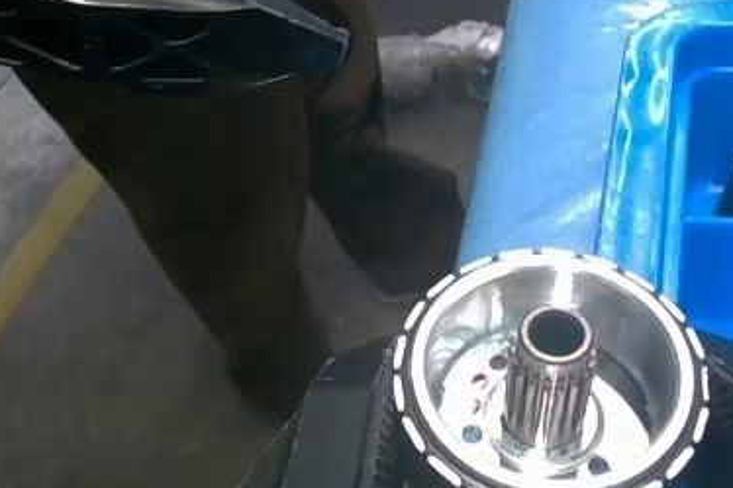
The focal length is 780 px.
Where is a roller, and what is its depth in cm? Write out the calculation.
Pixel: (545, 408)
Edge pixels: (398, 430), (708, 402)
Apparent size = sqrt((708 - 398)^2 + (430 - 402)^2) = 311 px
True size: about 3.3 cm
Distance = focal length * true size / apparent size = 780 * 3.3 / 311 = 8.3 cm
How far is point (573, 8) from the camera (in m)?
0.306
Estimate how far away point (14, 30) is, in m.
0.111
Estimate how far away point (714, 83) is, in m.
0.187
